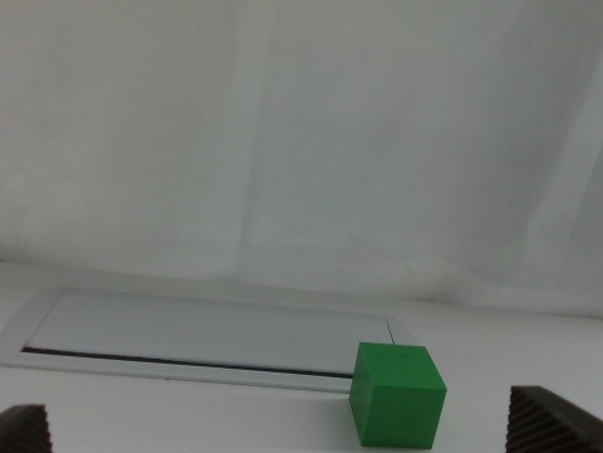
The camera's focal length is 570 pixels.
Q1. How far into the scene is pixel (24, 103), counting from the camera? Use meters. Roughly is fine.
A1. 0.49

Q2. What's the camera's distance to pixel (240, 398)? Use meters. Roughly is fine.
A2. 0.41

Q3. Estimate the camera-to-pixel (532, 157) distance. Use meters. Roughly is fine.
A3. 0.55

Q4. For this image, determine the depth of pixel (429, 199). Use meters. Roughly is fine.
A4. 0.56

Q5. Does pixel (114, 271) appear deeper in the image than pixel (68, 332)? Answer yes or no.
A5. yes

